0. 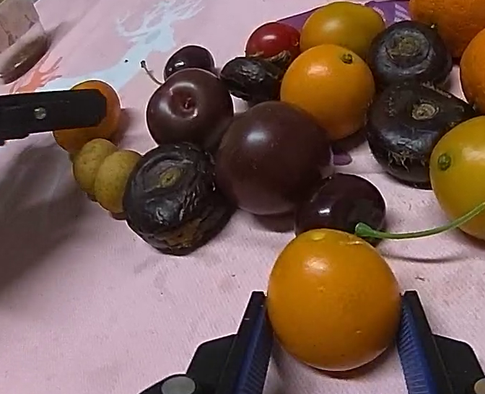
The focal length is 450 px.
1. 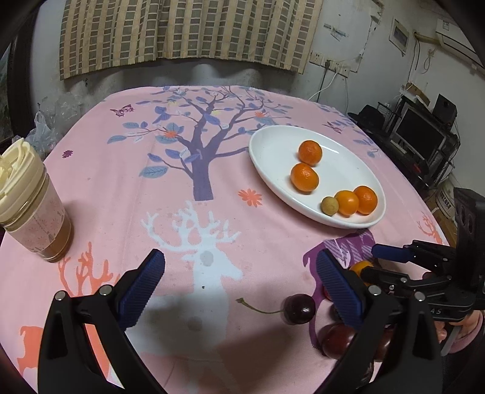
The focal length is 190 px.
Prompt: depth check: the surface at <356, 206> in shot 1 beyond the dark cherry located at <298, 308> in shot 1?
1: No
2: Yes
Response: 2

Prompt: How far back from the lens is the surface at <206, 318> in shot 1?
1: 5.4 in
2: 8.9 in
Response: 1

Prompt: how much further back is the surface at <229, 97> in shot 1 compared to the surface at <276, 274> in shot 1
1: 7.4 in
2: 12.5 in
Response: 2

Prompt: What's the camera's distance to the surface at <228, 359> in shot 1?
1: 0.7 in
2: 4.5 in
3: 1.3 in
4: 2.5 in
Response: 2

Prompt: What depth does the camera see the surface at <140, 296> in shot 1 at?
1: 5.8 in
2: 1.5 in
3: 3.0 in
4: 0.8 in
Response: 3

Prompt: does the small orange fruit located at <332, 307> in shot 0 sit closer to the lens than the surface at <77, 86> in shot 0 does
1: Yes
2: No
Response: 1

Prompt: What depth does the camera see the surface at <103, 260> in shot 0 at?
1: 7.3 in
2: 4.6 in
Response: 1

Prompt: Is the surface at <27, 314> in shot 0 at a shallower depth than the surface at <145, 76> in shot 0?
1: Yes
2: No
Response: 1

